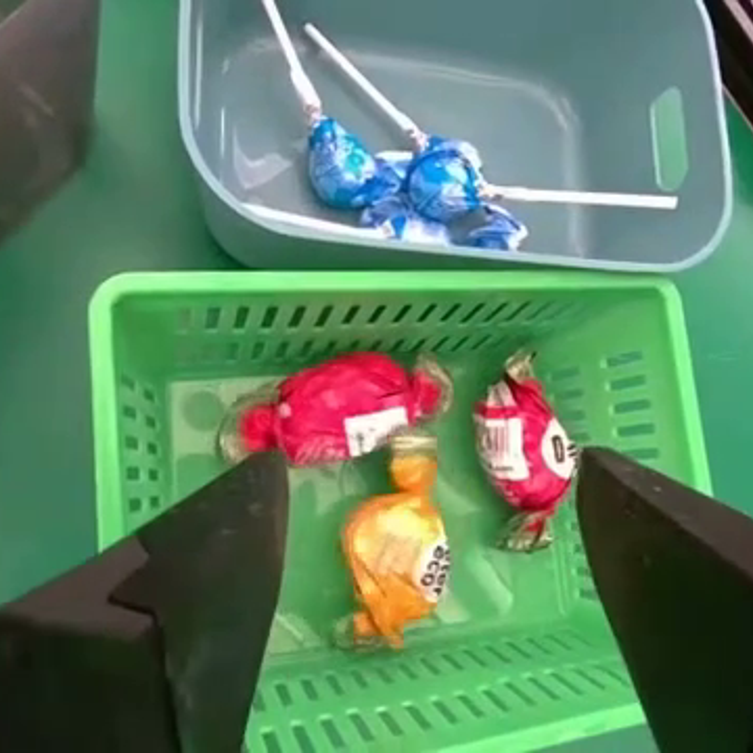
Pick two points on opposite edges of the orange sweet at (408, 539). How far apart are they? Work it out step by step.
Physical span ≈ 2.8 cm
Edge pixels: (344, 548), (445, 535)
Apparent span = √((445 − 344)² + (548 − 535)²) = 102 px
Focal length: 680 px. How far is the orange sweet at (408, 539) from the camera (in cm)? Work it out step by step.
Depth = focal length × physical span / apparent span = 680 × 2.8 / 102 = 18.7 cm
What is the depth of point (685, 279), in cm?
26.2
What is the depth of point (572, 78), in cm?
23.9
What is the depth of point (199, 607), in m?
0.07
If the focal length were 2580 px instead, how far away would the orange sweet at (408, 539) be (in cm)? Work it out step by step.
Depth = focal length × physical span / apparent span = 2580 × 2.8 / 102 = 70.8 cm
